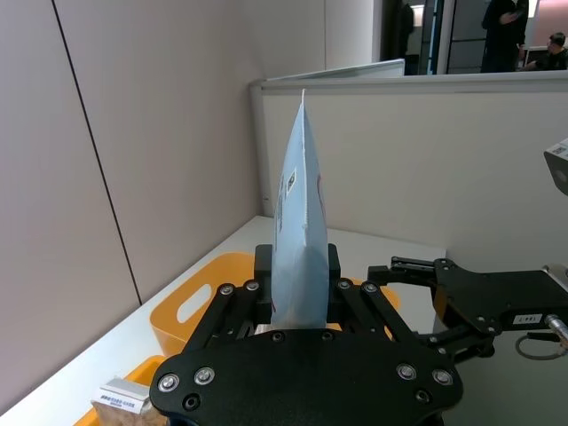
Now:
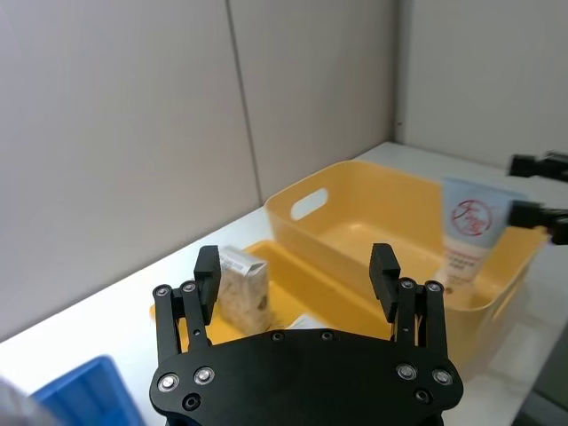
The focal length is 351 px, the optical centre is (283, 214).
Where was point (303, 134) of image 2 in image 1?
[178, 224]
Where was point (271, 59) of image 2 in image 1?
[138, 161]
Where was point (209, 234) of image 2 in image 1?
[84, 350]
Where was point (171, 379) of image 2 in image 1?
on the gripper
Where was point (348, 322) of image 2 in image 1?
out of view
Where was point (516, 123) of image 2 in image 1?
[358, 196]
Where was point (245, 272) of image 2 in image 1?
[138, 410]
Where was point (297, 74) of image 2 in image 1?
[166, 170]
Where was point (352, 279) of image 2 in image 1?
hidden
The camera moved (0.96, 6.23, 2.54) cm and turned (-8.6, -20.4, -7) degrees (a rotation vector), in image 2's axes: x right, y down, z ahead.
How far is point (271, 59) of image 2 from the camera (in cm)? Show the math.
Same point in image 1: (138, 161)
Lens distortion: small
With the camera's turn undone = (138, 161) rotated by (8.6, 20.4, 7) degrees = (278, 102)
Disparity in y = 102 - 59 = 43 px
Pixels from centre = 102 - 214 = -112 px
Depth = (focal length × move down - pixels from centre × move ahead) / disparity = (351 × 6.23 - (-112) × 2.54) / 43 = (2186.73 - (-284.48)) / 43 = 2471.21 / 43 = 57.5 cm
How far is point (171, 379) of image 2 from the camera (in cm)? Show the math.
Same point in image 1: it moves with the camera, so can't triangulate
Depth by eye ≈ 11.1 cm
